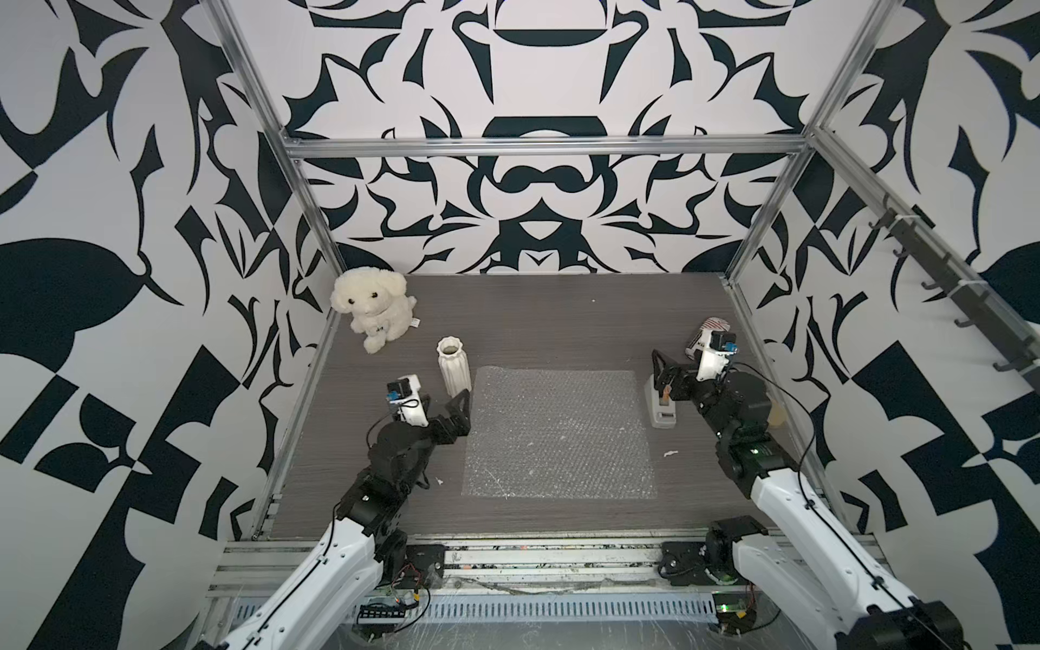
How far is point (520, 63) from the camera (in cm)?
82.1
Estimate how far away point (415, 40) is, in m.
0.79
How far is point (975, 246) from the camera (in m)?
0.61
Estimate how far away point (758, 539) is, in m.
0.64
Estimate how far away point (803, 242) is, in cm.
97.7
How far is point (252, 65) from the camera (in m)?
0.81
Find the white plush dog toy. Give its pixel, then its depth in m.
(377, 303), 0.949 m
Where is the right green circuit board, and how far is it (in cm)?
(737, 610), 71.5 cm
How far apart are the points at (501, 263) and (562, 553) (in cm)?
78.6
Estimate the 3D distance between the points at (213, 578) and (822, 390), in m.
1.29
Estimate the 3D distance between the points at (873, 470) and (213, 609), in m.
1.24
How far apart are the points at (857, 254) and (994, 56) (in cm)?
34.0
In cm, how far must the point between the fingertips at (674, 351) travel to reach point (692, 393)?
11.5
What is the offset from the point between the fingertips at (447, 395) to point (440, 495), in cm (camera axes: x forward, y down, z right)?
2.9, 21.2, -2.0
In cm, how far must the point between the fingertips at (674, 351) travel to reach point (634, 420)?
21.5
